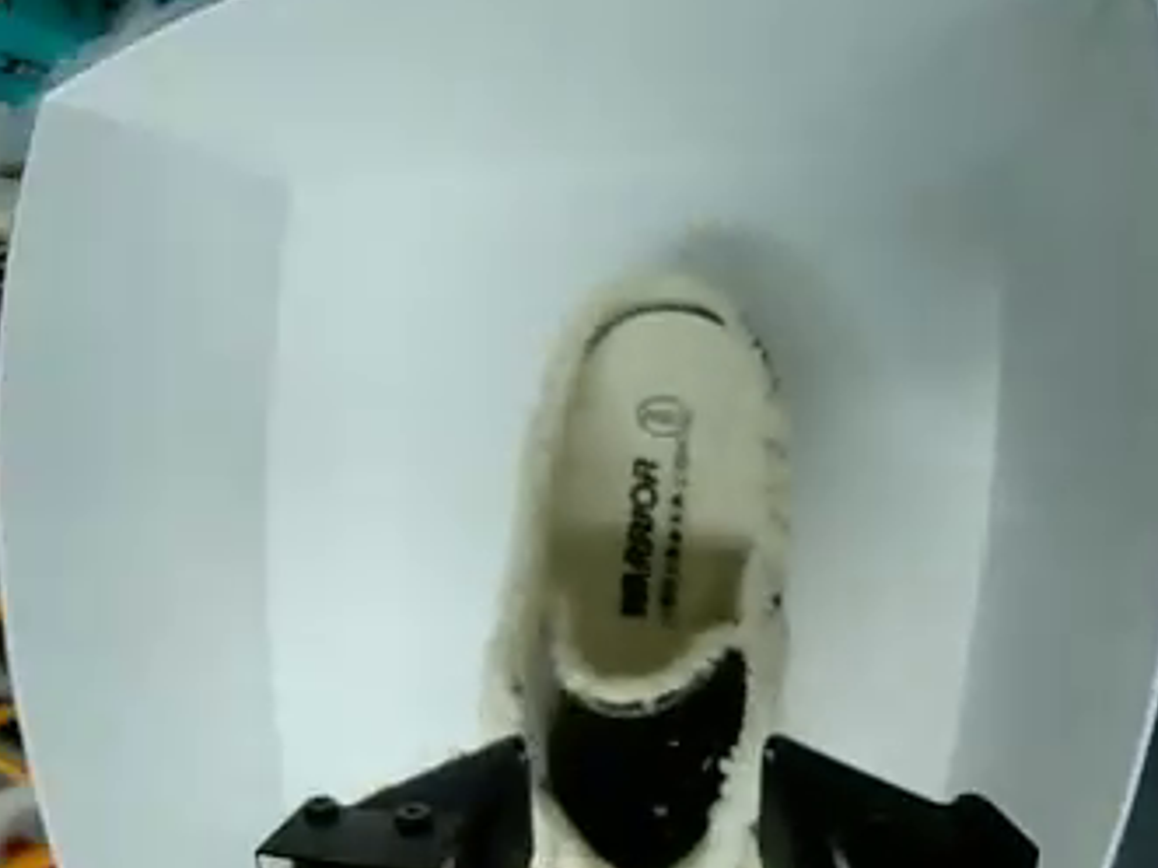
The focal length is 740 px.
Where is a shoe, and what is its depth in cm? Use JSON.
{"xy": [641, 621], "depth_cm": 23.9}
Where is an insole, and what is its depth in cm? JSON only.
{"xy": [666, 474], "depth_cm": 22.9}
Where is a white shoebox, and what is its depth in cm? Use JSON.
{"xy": [883, 113], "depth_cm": 19.5}
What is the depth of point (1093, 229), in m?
0.139
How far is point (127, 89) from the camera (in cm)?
15.8
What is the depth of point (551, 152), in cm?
25.1
